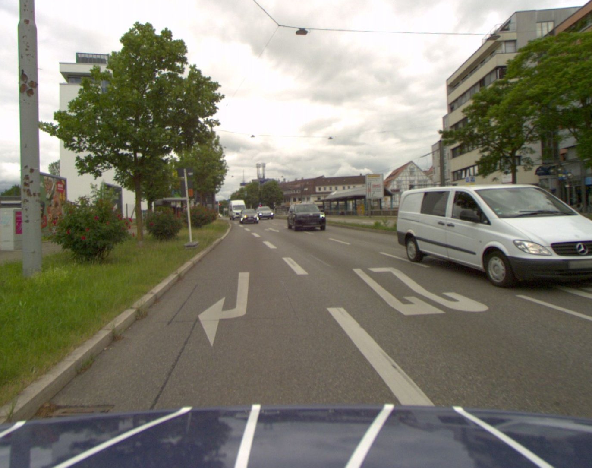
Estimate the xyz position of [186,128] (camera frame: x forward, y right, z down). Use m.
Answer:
(14.57, -4.25, -4.07)

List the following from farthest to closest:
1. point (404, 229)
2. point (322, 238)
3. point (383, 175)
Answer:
point (383, 175)
point (322, 238)
point (404, 229)

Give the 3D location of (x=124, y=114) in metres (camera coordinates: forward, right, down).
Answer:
(11.86, -5.50, -3.80)

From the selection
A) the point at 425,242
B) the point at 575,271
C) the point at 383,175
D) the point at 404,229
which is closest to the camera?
the point at 575,271

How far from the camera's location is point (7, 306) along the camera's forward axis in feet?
18.2

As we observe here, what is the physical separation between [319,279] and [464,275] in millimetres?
2968

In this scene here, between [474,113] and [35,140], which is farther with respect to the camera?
[474,113]

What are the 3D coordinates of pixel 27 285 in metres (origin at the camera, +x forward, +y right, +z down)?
(6.87, -4.97, 0.96)

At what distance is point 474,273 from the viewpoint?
7913 mm

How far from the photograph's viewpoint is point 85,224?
349 inches

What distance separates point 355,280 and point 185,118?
27.8 feet

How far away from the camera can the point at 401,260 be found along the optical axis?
1103cm

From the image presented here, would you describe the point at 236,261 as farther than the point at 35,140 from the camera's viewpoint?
Yes

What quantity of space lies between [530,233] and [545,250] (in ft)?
1.24

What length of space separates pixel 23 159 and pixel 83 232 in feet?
7.63

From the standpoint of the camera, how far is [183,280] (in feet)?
28.8

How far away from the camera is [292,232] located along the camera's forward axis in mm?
23835

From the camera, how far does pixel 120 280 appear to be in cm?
784

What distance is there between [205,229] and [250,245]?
9.20m

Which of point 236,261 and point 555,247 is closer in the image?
point 555,247

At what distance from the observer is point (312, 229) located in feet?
86.3

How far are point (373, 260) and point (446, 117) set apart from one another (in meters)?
73.4

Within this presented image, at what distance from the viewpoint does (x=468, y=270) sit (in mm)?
8095
